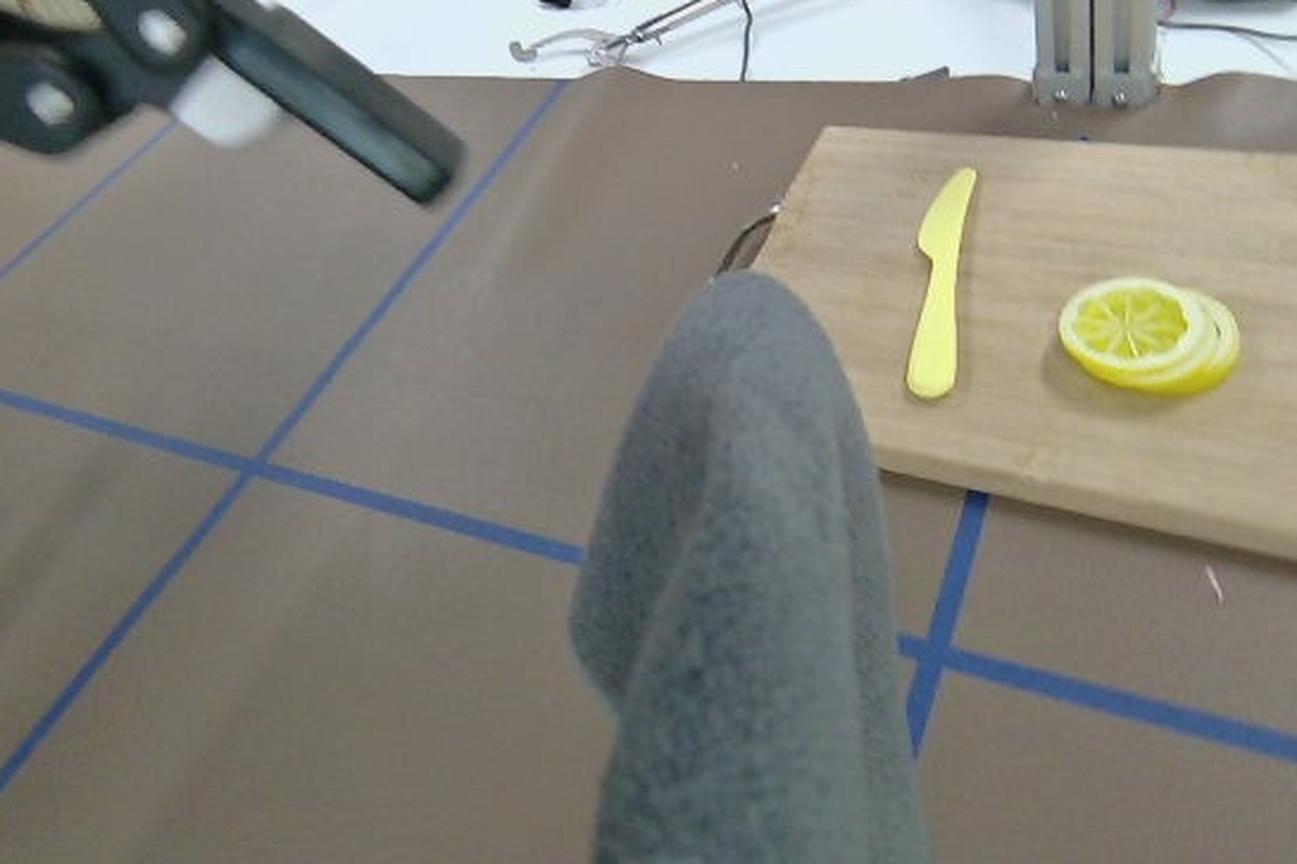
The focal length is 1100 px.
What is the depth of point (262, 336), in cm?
73.7
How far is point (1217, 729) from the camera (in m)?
0.393
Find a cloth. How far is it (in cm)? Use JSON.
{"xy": [807, 746], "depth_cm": 13.4}
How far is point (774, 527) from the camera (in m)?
0.154
